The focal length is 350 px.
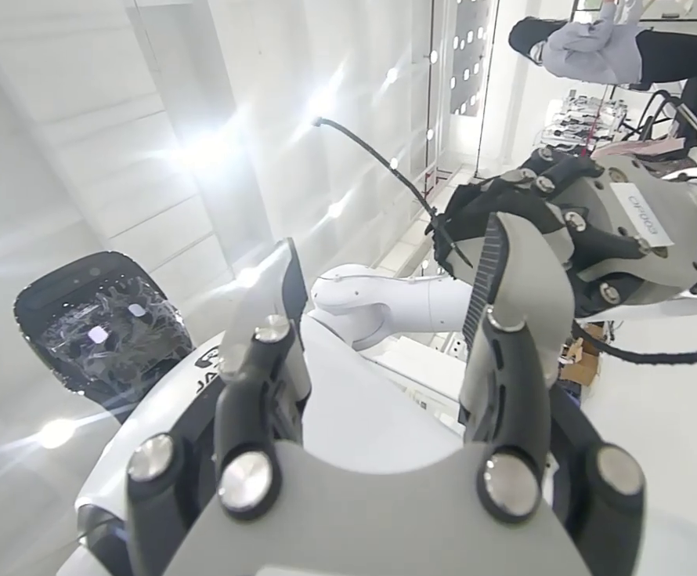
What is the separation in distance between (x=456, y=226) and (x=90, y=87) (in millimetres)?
4290

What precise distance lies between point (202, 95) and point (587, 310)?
4.513 meters

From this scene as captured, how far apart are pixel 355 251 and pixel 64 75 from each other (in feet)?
13.672

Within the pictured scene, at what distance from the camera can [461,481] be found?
0.196ft

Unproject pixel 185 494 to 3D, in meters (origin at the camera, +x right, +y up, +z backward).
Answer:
(-0.028, -0.036, -0.073)

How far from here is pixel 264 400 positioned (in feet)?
0.255

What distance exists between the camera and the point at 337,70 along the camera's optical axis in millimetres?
4456

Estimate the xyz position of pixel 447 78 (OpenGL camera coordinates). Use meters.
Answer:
(1.891, 3.990, -5.930)

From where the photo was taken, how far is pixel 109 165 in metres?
3.562

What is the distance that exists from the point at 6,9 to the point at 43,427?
358.2cm

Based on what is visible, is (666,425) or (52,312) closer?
(52,312)

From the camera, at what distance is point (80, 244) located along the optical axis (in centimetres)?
376.7

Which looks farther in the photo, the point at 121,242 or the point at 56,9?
the point at 121,242

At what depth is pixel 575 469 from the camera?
2.61 inches

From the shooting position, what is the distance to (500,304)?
8.5 cm

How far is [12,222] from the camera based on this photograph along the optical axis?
3367 mm

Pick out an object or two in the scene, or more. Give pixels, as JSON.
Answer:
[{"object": "zip tie", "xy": [377, 150]}]

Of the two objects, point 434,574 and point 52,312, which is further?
point 52,312
